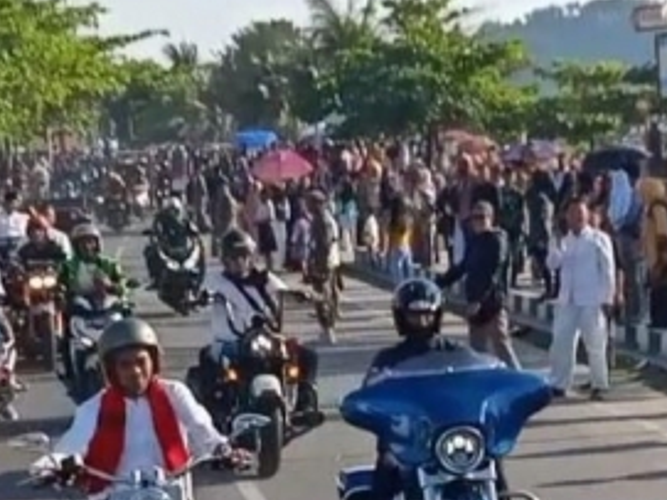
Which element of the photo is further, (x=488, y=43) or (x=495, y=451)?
(x=488, y=43)

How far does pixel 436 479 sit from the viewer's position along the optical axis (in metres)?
9.85

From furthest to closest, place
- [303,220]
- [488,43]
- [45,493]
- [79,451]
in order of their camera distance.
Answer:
[488,43], [303,220], [45,493], [79,451]

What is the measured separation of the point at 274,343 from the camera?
1552 centimetres

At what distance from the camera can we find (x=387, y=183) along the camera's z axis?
1385 inches

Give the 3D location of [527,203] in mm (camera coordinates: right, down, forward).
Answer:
(2337, -563, 30466)

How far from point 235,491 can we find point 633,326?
32.7ft

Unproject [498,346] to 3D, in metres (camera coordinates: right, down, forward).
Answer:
(1.22, 0.71, 18.77)

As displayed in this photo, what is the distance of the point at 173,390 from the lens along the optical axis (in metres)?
9.02

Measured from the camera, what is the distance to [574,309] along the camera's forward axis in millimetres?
19535

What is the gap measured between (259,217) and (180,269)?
9.70 ft

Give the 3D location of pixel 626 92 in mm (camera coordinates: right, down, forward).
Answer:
(6950, -3743, 60080)

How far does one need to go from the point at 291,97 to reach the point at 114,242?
16.3 metres

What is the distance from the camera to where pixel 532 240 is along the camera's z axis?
2983 cm

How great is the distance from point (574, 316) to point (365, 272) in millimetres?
19198

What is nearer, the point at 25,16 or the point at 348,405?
the point at 348,405

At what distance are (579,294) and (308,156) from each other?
27.7m

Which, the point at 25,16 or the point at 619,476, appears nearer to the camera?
the point at 619,476

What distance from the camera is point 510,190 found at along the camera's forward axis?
3154 cm

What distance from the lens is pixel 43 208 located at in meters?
30.6

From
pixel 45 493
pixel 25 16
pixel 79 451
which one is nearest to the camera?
pixel 79 451

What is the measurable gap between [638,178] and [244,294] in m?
12.7

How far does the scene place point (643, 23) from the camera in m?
40.5
